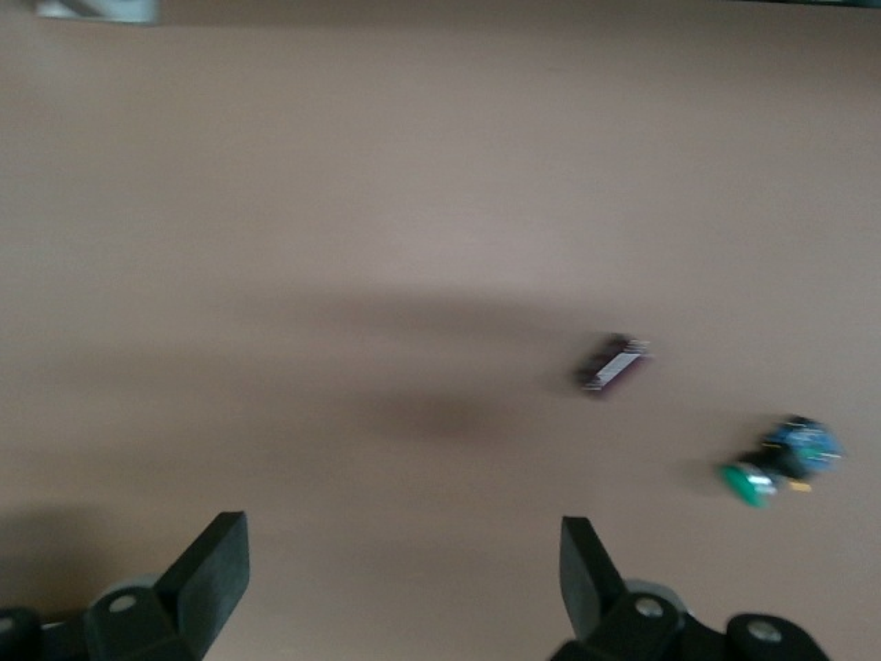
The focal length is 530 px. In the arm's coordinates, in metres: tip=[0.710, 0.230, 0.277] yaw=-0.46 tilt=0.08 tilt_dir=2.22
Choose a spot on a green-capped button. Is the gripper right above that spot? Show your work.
Green-capped button: at (778, 462)
Spot straight below the gripper: (450, 377)
Gap right in the image ≈ 0.255 m
Gap up in the image ≈ -0.064 m
Image right, in the arm's axes = (cos(yaw), sin(yaw)) = (cos(-0.46), sin(-0.46)) = (0.896, -0.444)
Image up, in the arm's axes = (-sin(yaw), cos(yaw)) = (0.444, 0.896)
Move = gap right · image right + gap up · image up = 0.255 · (0.896, -0.444) + (-0.064) · (0.444, 0.896) = (0.200, -0.171) m
Target = tip + move = (0.710, 0.230) + (0.200, -0.171) = (0.910, 0.059) m
Distance to move = √(0.200² + (-0.171)²) = 0.263 m
Lined up (within 0.02 m)? 0.263 ≥ 0.02, so no
